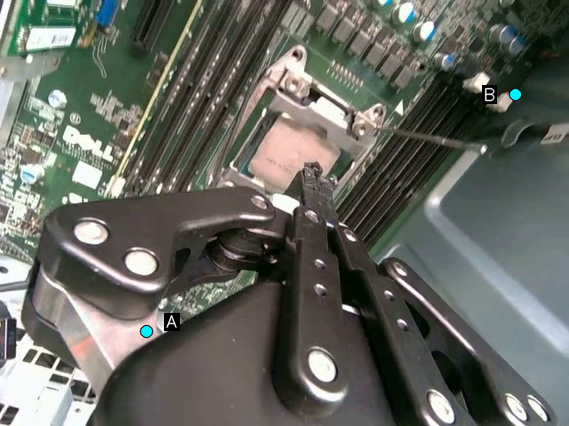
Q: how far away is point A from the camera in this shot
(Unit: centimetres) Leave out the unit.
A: 6.8
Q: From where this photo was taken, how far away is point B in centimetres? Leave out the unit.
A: 20.4
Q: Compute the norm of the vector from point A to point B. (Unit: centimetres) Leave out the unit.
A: 23.0
